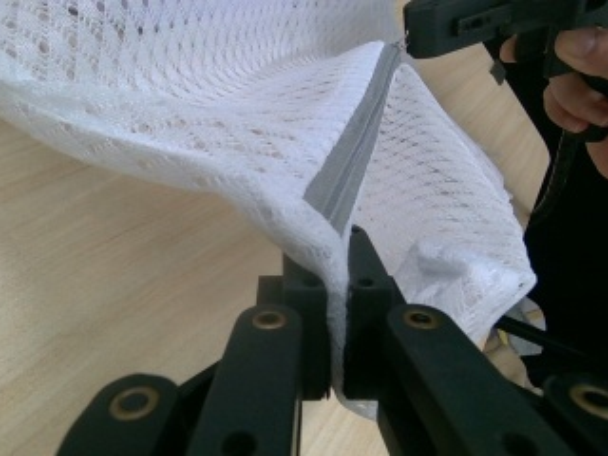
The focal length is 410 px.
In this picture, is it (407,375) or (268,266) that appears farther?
(268,266)

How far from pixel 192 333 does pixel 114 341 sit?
26 millimetres

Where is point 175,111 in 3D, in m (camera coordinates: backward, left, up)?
(-0.145, 0.046, 0.042)

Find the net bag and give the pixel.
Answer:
[192, 105]

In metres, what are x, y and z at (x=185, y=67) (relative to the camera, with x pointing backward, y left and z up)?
(-0.169, 0.050, 0.067)

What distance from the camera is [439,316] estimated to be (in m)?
0.075

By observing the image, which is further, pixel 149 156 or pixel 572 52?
pixel 572 52

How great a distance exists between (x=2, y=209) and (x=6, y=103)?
0.043 m

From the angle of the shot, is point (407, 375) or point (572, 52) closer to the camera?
point (407, 375)

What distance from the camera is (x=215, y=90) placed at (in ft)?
0.576

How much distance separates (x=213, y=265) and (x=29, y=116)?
0.083 m

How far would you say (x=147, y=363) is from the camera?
12.8cm

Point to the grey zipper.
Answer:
(350, 162)

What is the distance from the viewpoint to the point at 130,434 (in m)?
0.049

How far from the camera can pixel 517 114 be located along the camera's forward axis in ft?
1.631

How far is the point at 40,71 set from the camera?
0.333 feet

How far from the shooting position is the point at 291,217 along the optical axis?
0.086 metres

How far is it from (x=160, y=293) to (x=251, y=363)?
0.088 m

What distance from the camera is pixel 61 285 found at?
0.120 m
